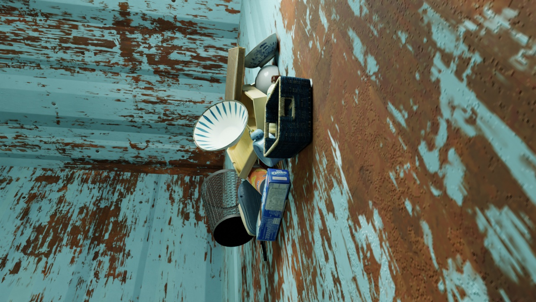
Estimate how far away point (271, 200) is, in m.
0.999
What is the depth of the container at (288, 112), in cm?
88.1
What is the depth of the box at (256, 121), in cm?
120.8
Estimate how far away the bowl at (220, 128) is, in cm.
111.8
